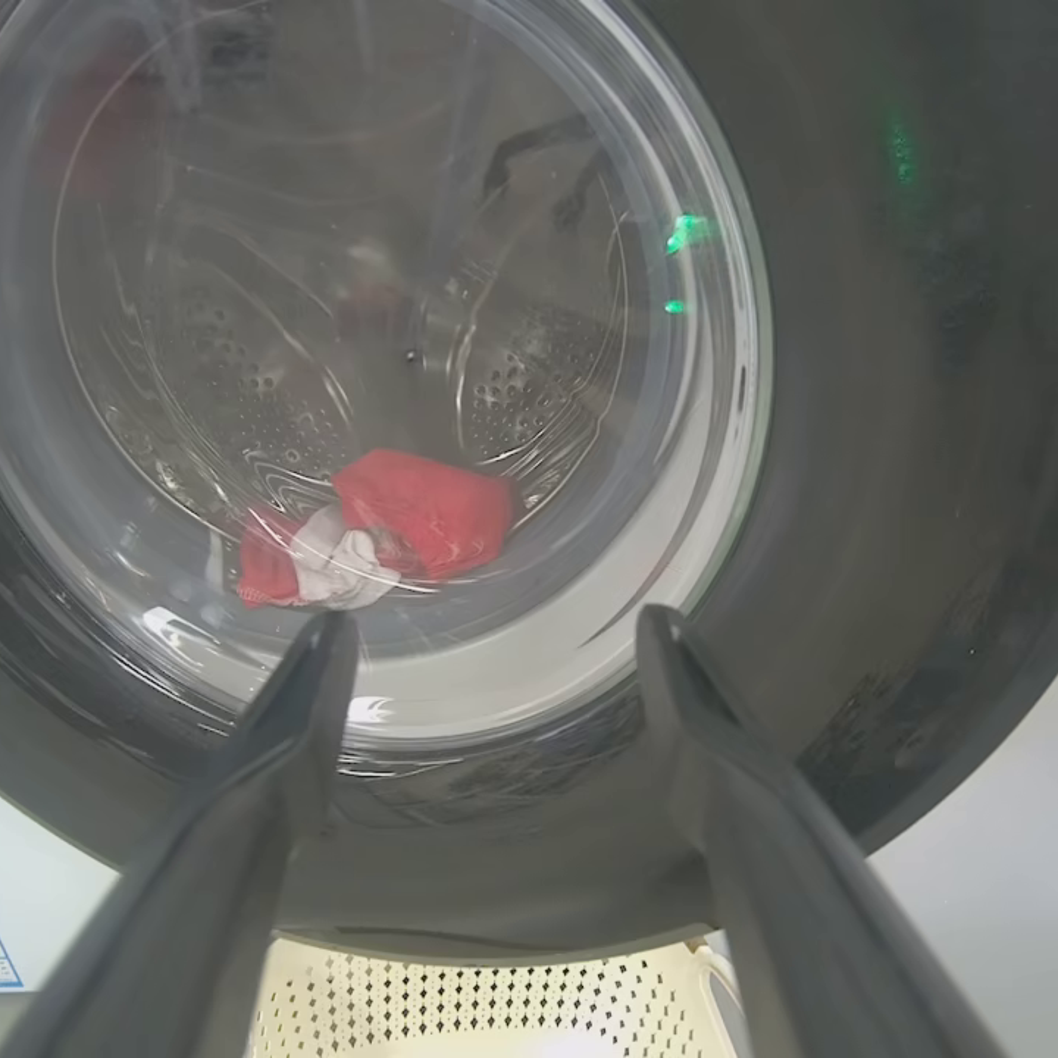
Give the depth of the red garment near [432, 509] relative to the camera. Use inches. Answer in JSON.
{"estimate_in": 15.8}
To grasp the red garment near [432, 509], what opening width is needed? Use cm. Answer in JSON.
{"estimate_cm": 6.6}
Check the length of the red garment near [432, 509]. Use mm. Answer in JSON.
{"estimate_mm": 95}
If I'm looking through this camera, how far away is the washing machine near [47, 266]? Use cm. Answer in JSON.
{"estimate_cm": 29.4}
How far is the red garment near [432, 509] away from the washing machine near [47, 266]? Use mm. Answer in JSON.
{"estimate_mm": 213}
